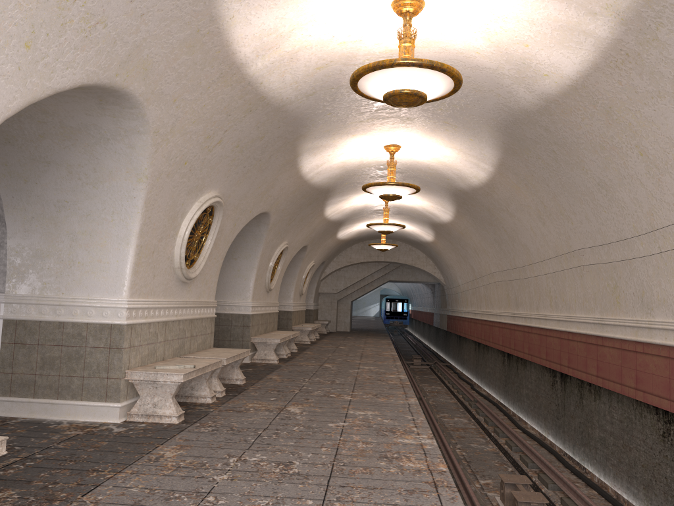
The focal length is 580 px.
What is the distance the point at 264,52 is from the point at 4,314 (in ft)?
12.3

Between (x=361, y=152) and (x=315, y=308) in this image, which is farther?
(x=315, y=308)

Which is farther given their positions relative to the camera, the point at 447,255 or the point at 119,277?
the point at 447,255

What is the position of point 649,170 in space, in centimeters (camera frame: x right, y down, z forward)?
(307, -81, 574)

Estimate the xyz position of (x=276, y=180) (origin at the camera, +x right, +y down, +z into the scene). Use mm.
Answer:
(-980, -1184, 9501)

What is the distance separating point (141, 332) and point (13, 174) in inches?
80.1

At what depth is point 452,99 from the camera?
24.6 ft

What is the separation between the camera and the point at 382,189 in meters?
9.77

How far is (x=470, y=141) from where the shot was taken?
8.87 meters

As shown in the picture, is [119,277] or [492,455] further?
[492,455]

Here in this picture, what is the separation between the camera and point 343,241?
21728mm

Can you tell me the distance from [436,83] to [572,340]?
565 cm

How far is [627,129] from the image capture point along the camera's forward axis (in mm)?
5642

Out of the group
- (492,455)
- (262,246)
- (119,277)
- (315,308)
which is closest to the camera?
(119,277)

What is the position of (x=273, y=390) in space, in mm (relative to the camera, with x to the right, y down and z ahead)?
(-904, 1952, 8304)

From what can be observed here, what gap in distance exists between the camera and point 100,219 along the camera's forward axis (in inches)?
232

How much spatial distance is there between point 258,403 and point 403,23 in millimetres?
4647

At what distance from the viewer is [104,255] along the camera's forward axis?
595cm

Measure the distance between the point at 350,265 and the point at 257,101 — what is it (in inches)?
742

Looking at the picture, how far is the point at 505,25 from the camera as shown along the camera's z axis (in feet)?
17.7

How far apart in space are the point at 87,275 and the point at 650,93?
18.2ft

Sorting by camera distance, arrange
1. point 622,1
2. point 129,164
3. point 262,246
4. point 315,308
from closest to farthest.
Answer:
point 622,1
point 129,164
point 262,246
point 315,308

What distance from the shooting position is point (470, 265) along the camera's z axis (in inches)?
672
